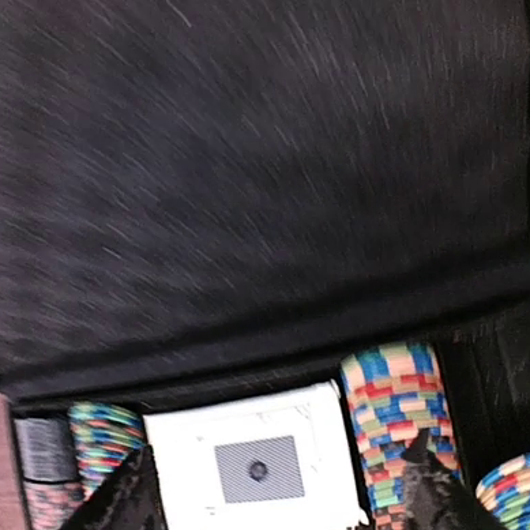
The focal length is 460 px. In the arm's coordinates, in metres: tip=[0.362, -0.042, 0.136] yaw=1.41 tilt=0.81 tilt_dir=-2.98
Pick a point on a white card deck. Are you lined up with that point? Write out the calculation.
White card deck: at (254, 463)
Going straight down, the gripper lands at: (351, 432)
Gap right in the image ≈ -0.042 m
Gap up in the image ≈ -0.014 m
Image right, in the arm's axes = (cos(yaw), sin(yaw)) = (cos(1.41), sin(1.41)) = (0.160, 0.987)
Image up, in the arm's axes = (-sin(yaw), cos(yaw)) = (-0.987, 0.160)
Move = gap right × image right + gap up × image up = -0.042 × (0.160, 0.987) + (-0.014) × (-0.987, 0.160) = (0.007, -0.044) m
Goal = tip + move = (0.362, -0.042) + (0.007, -0.044) = (0.369, -0.086) m
Distance to move = √(0.007² + (-0.044)²) = 0.045 m
Lined up (within 0.02 m)? 0.045 ≥ 0.02, so no
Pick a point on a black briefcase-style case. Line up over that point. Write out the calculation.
Black briefcase-style case: at (170, 134)
Going straight down, the gripper lands at: (351, 432)
Gap right in the image ≈ -0.026 m
Gap up in the image ≈ 0.086 m
Image right, in the arm's axes = (cos(yaw), sin(yaw)) = (cos(1.41), sin(1.41)) = (0.160, 0.987)
Image up, in the arm's axes = (-sin(yaw), cos(yaw)) = (-0.987, 0.160)
Move = gap right × image right + gap up × image up = -0.026 × (0.160, 0.987) + 0.086 × (-0.987, 0.160) = (-0.089, -0.012) m
Goal = tip + move = (0.362, -0.042) + (-0.089, -0.012) = (0.273, -0.054) m
Distance to move = √((-0.089)² + (-0.012)²) = 0.090 m
Lined up before the move (within 0.02 m)? 0.090 ≥ 0.02, so no
